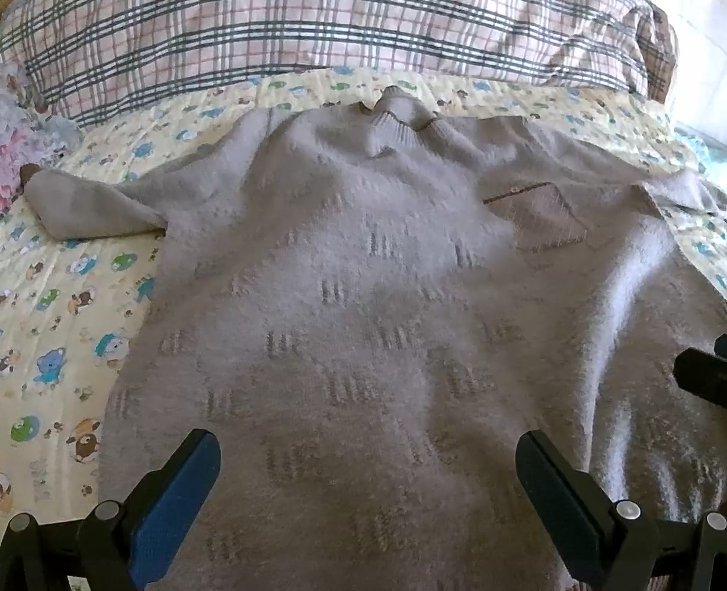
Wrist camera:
Q1. Where along the depth axis is the large plaid pillow at column 304, row 19, counting from the camera (inches)?
A1. By my estimate, the large plaid pillow at column 304, row 19 is 17.6 inches from the camera.

Q2. is the spot at pixel column 250, row 95 nearer to camera compared to the spot at pixel column 113, row 315
(yes/no)
A2. No.

Q3. What depth would a depth sensor at the camera report for the grey-beige knitted sweater at column 375, row 309 (inches)?
A3. From where the picture was taken, the grey-beige knitted sweater at column 375, row 309 is about 8.6 inches away.

